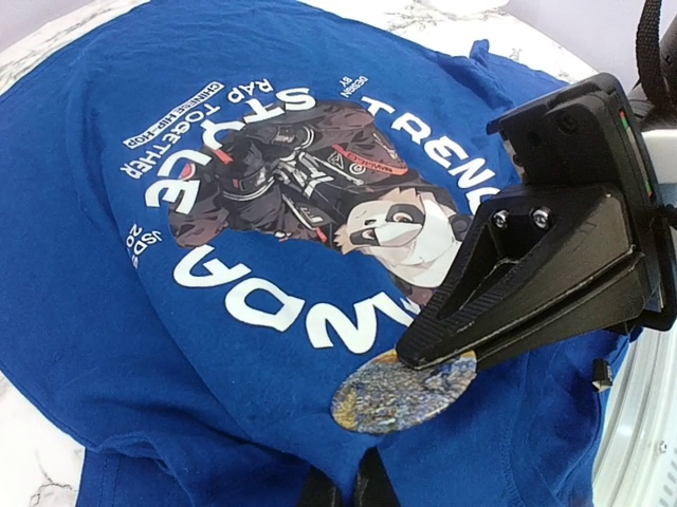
Check whether the distance from the camera to the spot at <446, 60> exceeds 55 centimeters.
No
Guess how far the spot at <277, 86> is from the lens. (Unit: cm) Round it.
Approx. 25 centimeters
Answer this for the image: the spot at <606, 93> closer to the camera than the spot at <151, 240>?
Yes
Need to know if the spot at <73, 167> is further from the camera than the spot at <478, 345>.
Yes
dist the spot at <606, 93> to the spot at <277, 86>? (Unit: cm) Round it.
Approx. 24 centimeters
does the spot at <317, 111> sit further than 30 centimeters away from the lens
No
